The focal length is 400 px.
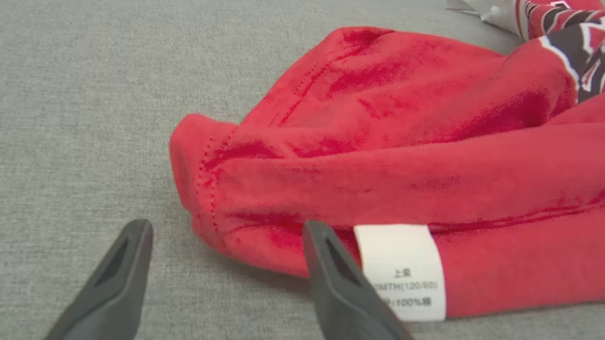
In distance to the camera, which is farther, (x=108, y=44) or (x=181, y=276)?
(x=108, y=44)

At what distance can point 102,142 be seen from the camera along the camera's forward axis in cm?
16.3

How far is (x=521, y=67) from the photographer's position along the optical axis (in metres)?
0.183

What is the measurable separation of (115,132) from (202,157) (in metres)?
0.070

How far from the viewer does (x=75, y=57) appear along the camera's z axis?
0.665 ft

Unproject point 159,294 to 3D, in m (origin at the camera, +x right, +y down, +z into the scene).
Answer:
(-0.048, 0.042, 0.124)

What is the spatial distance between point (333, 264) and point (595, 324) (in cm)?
13.6

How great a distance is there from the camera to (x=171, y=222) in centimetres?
14.4

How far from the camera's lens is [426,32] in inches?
12.76

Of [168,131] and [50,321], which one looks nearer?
[50,321]

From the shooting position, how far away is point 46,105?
0.561ft

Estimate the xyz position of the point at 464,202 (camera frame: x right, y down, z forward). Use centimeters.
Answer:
(5.6, 1.2, 14.8)

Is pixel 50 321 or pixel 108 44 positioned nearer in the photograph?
pixel 50 321

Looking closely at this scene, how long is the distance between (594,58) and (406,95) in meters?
0.079

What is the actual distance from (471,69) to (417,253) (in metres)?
0.136

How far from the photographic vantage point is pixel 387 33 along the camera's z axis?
0.832ft

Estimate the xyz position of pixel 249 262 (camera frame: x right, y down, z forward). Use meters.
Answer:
(-0.017, 0.031, 0.129)

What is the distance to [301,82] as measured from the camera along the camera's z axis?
20.7 centimetres

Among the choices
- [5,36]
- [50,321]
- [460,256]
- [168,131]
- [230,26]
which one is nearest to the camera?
[50,321]

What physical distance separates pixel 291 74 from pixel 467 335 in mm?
142

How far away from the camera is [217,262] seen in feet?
0.453

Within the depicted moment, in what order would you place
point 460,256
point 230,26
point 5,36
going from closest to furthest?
1. point 460,256
2. point 5,36
3. point 230,26

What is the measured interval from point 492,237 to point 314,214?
0.216 ft
